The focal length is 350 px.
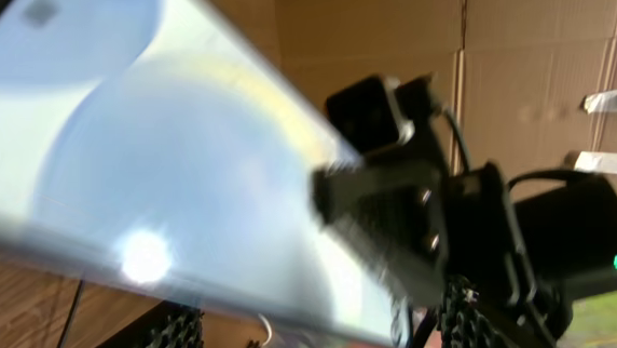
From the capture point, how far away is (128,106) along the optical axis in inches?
2.32

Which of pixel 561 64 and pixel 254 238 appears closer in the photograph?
pixel 254 238

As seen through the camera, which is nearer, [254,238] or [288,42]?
[254,238]

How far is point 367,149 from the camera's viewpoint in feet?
0.663

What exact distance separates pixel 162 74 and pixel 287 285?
0.175 ft

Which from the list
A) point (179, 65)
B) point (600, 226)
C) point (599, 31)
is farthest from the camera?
point (599, 31)

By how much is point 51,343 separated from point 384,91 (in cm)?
35.3

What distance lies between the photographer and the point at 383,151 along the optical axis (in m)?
0.197

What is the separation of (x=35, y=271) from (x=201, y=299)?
12.45 inches

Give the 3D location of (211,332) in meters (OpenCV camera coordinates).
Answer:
(-0.020, 0.032, 0.070)

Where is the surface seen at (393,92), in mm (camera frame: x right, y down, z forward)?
(47, -46, 197)

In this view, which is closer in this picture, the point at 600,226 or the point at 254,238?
the point at 254,238

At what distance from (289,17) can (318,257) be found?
0.873 m

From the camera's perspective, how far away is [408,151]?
0.628 feet

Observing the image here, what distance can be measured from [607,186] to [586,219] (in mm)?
22

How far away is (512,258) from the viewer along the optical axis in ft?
0.501

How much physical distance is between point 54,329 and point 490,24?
90.8 centimetres

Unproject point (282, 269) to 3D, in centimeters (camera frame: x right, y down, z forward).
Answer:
(-0.6, 2.3, 8.3)

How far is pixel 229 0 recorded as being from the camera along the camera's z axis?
63.9 centimetres

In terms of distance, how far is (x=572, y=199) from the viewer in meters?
0.199

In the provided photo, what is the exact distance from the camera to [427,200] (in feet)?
0.496

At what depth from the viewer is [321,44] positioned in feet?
2.853

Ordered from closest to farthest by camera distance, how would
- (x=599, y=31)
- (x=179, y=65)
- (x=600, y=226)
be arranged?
(x=179, y=65) < (x=600, y=226) < (x=599, y=31)
